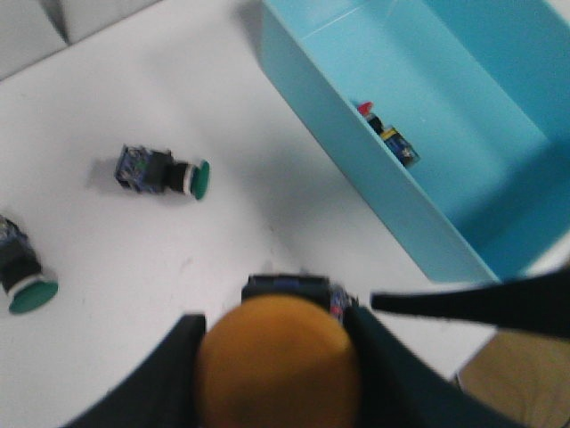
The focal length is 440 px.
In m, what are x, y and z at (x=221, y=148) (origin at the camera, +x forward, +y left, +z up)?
(0.436, 0.064, 0.046)

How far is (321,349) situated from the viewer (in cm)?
8.9

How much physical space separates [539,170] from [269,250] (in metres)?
0.307

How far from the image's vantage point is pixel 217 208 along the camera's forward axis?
16.47 inches

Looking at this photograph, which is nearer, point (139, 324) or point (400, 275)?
point (139, 324)

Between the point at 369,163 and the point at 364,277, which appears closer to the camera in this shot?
the point at 369,163

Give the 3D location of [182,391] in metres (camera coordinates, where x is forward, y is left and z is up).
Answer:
(0.083, 0.020, -0.037)

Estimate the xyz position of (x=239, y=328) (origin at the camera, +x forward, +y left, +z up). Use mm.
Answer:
(92, 10, -28)

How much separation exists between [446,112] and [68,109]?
0.390 m

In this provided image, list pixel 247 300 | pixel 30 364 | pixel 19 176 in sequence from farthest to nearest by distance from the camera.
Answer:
pixel 19 176 > pixel 30 364 > pixel 247 300

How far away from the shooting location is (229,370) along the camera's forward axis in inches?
3.52

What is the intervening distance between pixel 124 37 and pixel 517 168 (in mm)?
437

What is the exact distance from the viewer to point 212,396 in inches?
3.49

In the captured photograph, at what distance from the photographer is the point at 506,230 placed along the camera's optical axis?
417 mm

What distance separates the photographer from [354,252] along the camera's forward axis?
0.427 meters

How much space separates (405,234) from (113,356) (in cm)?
27.8

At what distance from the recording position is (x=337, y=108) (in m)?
0.371

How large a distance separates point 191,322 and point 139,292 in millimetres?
316

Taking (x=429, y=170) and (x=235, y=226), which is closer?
(x=235, y=226)

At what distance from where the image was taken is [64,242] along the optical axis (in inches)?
15.33

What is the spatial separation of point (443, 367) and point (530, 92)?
0.304 metres

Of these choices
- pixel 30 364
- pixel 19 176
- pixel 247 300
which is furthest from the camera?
pixel 19 176

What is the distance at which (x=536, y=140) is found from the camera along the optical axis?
1.591 feet
